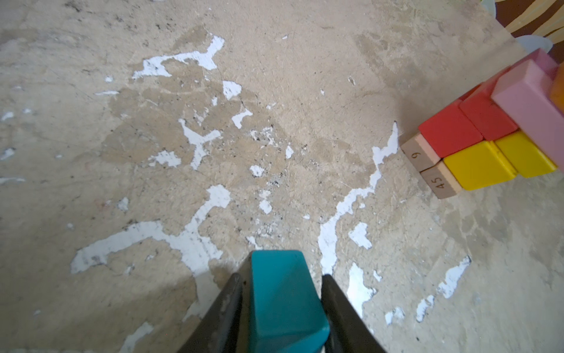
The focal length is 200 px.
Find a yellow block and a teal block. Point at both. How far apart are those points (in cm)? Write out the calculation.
Yellow block: at (480, 167), depth ≈ 13.6 cm
Teal block: at (288, 325), depth ≈ 7.5 cm
Difference in the image plane ≈ 14.8 cm
Depth difference = 13.6 - 7.5 = 6.1 cm
Total distance = √(difference in the image plane² + depth difference²) = √(14.8² + 6.1²) = 16.0 cm
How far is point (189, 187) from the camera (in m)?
0.11
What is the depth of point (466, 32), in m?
0.30
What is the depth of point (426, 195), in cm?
15.8
